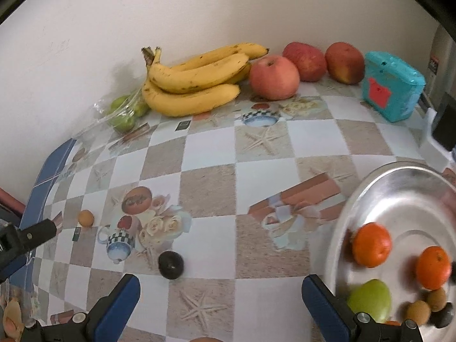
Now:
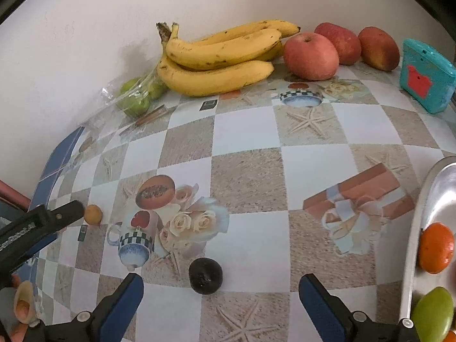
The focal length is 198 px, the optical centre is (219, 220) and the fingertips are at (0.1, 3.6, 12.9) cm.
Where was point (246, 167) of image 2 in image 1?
[206, 180]
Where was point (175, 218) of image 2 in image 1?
[151, 221]
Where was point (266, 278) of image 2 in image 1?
[217, 267]
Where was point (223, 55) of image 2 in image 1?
[195, 82]
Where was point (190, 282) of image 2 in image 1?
[160, 270]
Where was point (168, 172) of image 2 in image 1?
[147, 184]
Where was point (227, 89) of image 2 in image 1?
[199, 111]
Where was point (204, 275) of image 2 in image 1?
[168, 262]
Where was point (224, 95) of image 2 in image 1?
[197, 116]
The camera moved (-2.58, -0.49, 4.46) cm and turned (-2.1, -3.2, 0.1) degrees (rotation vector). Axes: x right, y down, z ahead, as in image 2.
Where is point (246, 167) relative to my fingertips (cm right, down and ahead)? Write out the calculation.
Match in image 1: (206, 180)
Lens distortion: small
With the camera's turn undone = (206, 180) rotated by (2.1, 3.2, -0.1) degrees = (217, 172)
Shift in x = 217 - 246 = -29 px
Pixels from centre = 217 - 219 = -2 px
Depth = (focal length × move right - pixels from centre × move ahead) / shift = (198 × (-2.58) - (-2) × 4.46) / (-29) = (-510.84 - (-8.92)) / (-29) = -501.92 / (-29) = 17.3 cm
Right of the camera ≈ 2.4 cm
Down from the camera ≈ -4.8 cm
Offset = (right, down, depth) - fingertips = (2.4, -4.8, 17.3) - (0.1, 3.6, 12.9) = (2.3, -8.4, 4.4) cm
Between the fingers? no
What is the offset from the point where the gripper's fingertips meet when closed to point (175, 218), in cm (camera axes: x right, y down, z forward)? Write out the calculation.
Match in image 1: (151, 221)
Lens distortion: too large to triangulate
Depth by eye ≈ 17.9 cm
Right of the camera = (x - centre x) × depth / focal length = (175 - 219) × 17.9 / 198 = -4.0 cm
Down from the camera = (y - centre y) × depth / focal length = (218 - 220) × 17.9 / 198 = -0.2 cm
Offset = (right, down, depth) - fingertips = (-4.0, -0.2, 17.9) - (0.1, 3.6, 12.9) = (-4.1, -3.8, 5.0) cm
Between the fingers? no
